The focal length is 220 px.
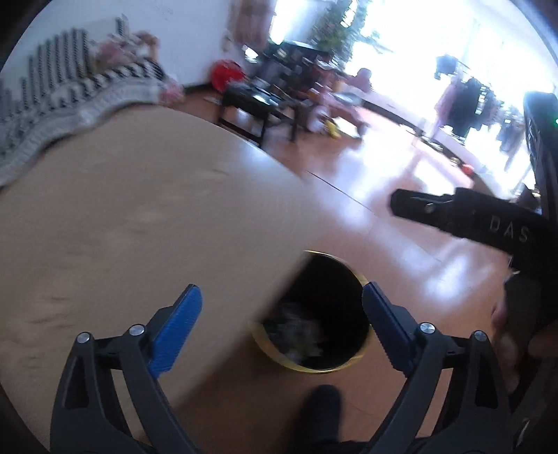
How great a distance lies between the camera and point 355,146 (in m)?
1.51

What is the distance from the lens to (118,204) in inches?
7.72

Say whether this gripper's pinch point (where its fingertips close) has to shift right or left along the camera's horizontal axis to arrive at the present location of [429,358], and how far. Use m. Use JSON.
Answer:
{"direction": "right", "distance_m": 0.051}

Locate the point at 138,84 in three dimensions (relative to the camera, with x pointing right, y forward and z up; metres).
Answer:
(-0.703, 0.710, 0.701)

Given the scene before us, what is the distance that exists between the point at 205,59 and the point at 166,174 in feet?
7.17

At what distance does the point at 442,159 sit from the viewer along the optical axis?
2.19 meters

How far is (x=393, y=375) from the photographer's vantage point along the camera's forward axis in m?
0.50

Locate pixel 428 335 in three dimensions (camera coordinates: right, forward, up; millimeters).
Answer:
(57, 60, -42)

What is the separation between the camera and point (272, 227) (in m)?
0.22

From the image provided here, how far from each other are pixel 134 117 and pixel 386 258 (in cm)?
97.9

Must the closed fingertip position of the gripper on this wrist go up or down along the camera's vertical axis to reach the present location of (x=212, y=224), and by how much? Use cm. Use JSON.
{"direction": "up", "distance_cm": 3.7}

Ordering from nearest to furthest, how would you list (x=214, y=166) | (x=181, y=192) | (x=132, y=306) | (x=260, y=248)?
(x=132, y=306)
(x=260, y=248)
(x=181, y=192)
(x=214, y=166)

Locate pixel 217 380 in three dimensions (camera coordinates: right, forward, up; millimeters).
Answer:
(-164, 437, -399)

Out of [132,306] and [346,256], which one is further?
[346,256]

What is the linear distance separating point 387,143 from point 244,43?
1.87 metres

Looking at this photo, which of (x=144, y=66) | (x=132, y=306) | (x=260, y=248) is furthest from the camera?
(x=144, y=66)

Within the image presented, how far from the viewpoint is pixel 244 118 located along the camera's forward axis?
4.693 feet

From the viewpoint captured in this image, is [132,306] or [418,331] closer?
[418,331]

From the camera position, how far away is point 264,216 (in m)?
0.23

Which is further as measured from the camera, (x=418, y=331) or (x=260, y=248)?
(x=260, y=248)

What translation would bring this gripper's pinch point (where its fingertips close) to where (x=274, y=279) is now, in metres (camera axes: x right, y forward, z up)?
(-0.005, 0.050, -0.011)

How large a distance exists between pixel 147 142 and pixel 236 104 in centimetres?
96.5

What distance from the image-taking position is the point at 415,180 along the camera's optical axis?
4.684ft

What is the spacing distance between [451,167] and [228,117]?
2.77 meters

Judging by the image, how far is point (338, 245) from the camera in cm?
81.6

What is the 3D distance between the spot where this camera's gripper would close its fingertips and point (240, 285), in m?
0.05

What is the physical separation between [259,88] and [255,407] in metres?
1.57
